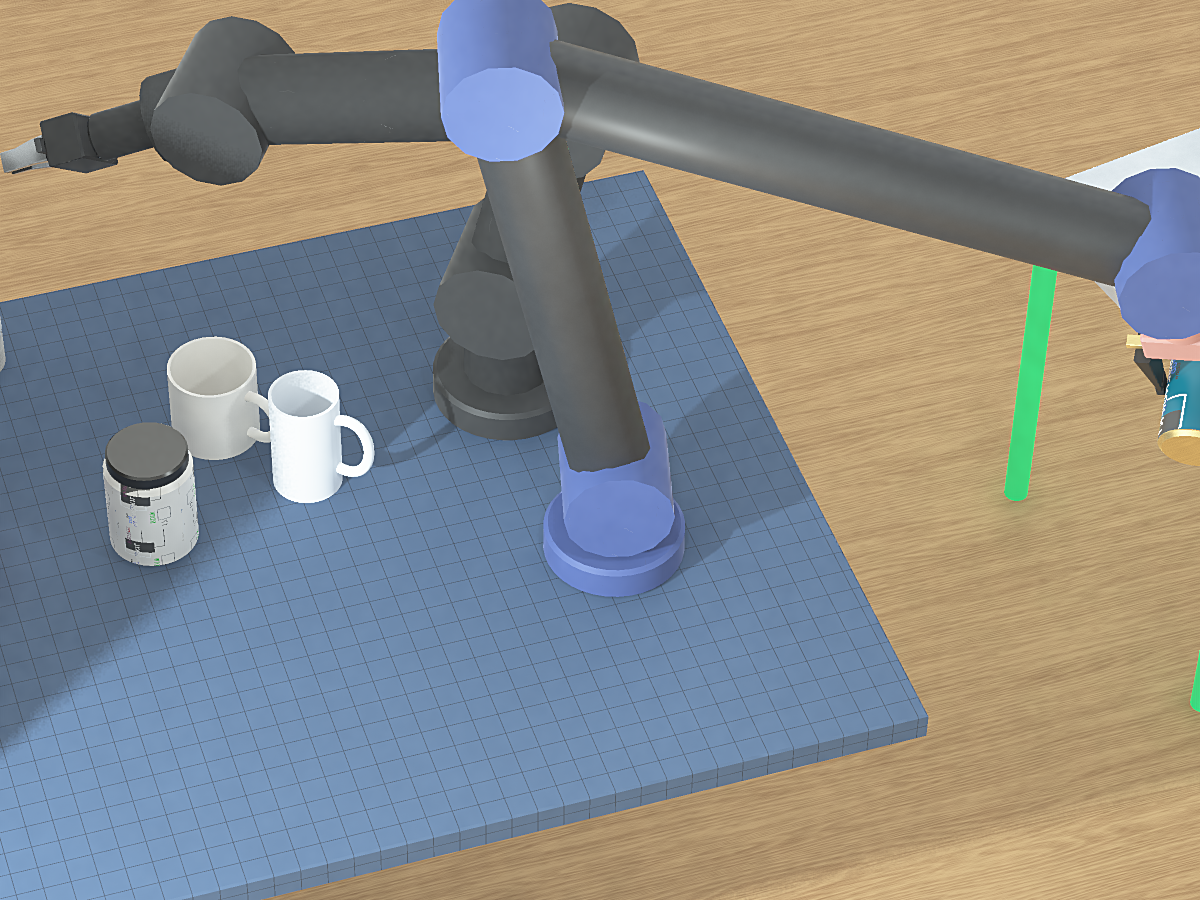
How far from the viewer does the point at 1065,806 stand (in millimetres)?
4213

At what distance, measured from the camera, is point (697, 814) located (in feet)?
13.769

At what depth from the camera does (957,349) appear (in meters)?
4.735

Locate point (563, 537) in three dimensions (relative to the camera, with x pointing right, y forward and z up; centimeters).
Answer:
(-3.4, 352.3, -8.0)

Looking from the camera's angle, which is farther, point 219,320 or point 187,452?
point 219,320

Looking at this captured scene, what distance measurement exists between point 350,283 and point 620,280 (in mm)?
269

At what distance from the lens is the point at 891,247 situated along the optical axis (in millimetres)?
4868

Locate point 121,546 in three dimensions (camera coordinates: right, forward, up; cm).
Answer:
(-44.0, 352.5, -8.9)

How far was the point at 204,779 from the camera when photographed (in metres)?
3.355

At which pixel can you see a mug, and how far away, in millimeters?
(310, 437), 3539 millimeters

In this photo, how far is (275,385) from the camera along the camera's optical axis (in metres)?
3.555

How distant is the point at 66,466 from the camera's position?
3.628 m

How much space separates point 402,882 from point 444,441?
66.5 centimetres

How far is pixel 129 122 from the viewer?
3.614 m

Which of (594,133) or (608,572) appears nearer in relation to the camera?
(594,133)

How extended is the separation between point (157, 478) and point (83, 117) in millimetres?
391

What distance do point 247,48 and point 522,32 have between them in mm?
536

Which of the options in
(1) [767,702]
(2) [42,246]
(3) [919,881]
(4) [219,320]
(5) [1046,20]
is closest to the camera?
(1) [767,702]
